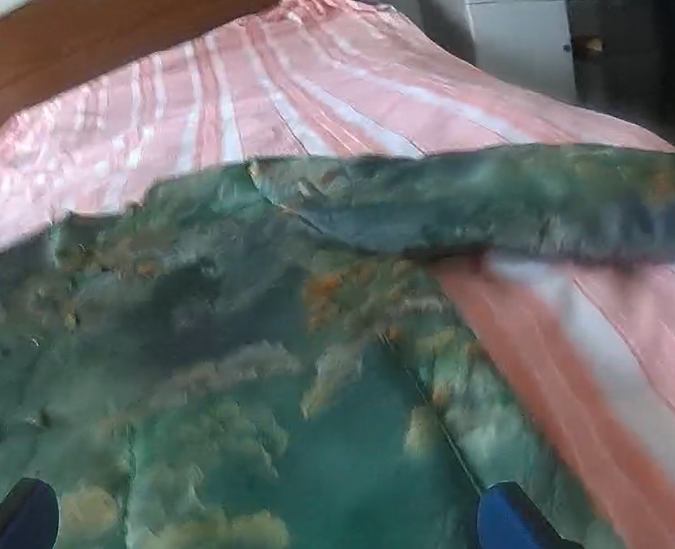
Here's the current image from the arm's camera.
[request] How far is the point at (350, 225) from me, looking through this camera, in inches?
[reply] 14.1 in
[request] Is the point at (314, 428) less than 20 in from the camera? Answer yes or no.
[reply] yes
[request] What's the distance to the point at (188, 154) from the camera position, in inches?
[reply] 31.8 in
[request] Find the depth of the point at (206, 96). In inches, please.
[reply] 50.2 in
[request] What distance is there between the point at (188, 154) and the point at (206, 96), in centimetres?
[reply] 55.3 cm
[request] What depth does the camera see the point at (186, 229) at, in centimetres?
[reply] 43.7 cm
